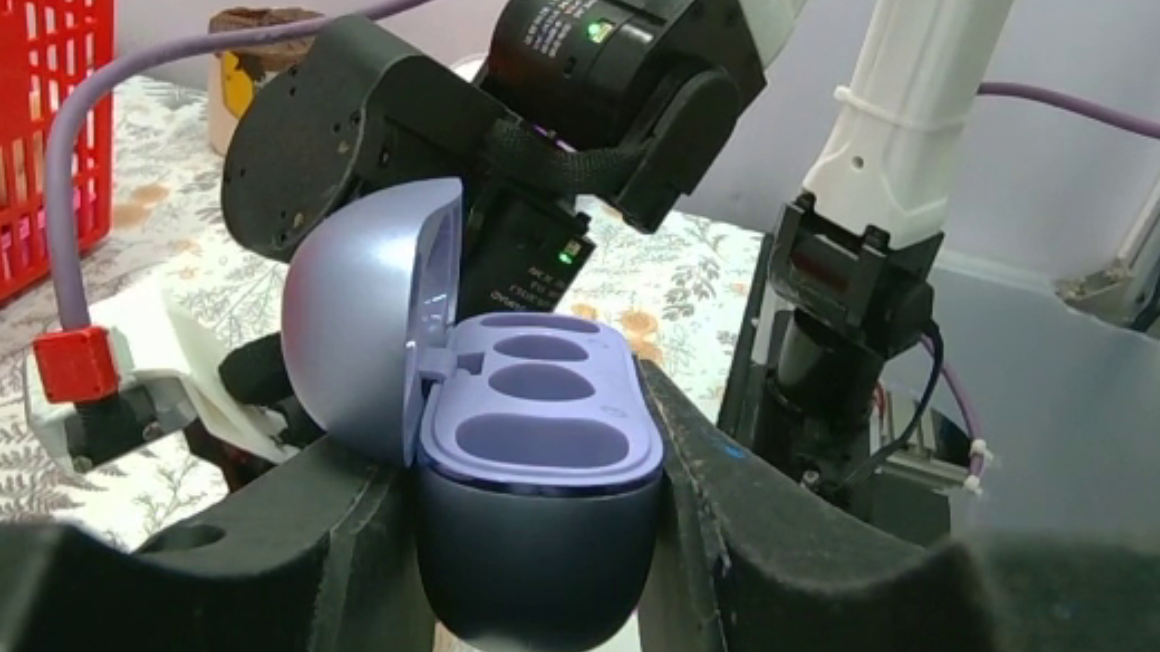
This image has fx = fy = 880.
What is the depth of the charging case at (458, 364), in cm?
10.1
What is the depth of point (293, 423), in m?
0.28
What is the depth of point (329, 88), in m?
0.23
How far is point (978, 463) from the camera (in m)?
0.54
